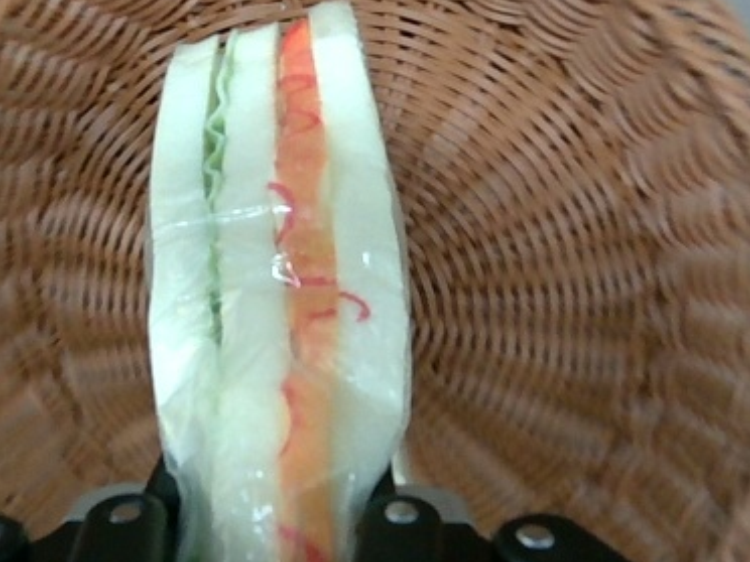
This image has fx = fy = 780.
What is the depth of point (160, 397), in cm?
13.5
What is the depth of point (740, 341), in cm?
23.1
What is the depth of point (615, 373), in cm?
26.7
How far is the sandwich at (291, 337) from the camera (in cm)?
14.1
